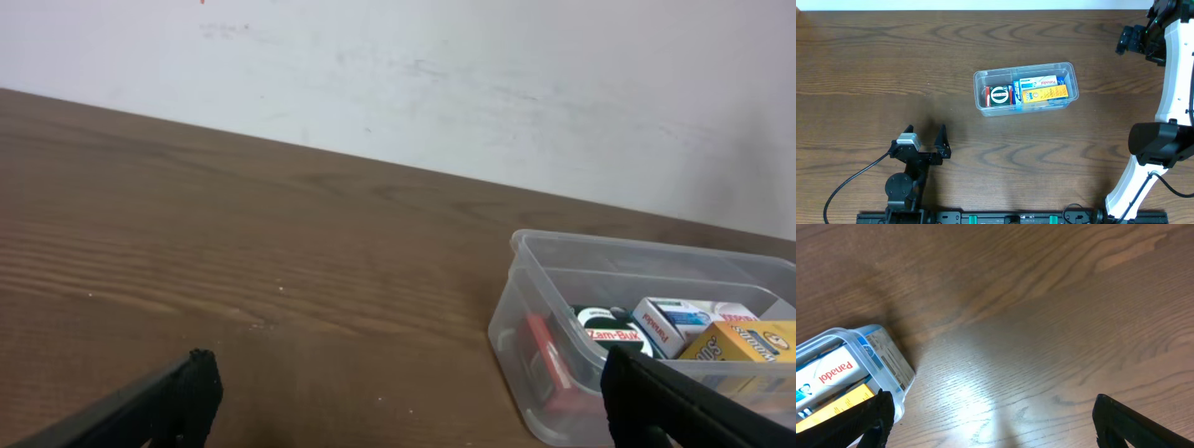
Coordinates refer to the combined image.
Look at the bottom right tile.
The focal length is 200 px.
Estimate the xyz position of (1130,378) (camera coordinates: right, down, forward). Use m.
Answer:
(0.253, 0.080, 0.367)

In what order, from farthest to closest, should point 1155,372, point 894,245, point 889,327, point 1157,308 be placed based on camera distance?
point 1155,372
point 1157,308
point 889,327
point 894,245

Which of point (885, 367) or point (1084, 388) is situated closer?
point (885, 367)

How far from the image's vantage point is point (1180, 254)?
319mm

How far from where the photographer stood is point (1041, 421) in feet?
1.235

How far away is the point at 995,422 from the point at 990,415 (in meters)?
0.019

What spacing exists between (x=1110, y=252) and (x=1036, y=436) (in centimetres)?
34.5

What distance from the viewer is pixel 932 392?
1.144ft

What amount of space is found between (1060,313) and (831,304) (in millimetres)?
357

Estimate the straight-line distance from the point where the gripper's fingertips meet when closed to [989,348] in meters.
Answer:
0.242

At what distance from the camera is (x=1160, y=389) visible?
0.377 meters

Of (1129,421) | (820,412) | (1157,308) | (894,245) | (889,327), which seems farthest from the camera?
(1157,308)

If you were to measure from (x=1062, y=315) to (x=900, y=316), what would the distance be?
0.848ft

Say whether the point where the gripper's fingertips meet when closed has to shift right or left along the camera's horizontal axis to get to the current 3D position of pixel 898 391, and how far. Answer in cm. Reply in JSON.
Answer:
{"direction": "left", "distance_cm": 12.4}

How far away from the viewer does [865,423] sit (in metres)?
0.075

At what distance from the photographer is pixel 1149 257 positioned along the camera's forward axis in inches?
12.47

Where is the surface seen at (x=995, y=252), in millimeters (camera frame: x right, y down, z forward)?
(3, -123, 301)

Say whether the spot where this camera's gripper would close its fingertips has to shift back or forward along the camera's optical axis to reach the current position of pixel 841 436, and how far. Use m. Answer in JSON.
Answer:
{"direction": "back", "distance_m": 0.030}

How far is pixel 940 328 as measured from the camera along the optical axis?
0.323 metres

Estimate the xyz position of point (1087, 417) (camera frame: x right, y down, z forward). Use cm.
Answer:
(17.9, 15.7, 38.1)

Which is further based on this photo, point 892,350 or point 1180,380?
point 1180,380

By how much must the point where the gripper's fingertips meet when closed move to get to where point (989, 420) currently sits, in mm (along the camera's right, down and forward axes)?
(-7, 121, 274)

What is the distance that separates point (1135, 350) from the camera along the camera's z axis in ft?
1.162

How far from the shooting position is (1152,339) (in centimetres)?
35.1

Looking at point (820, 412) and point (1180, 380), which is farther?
point (1180, 380)

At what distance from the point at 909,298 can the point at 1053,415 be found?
323 millimetres

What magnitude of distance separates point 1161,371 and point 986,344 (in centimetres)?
32.7
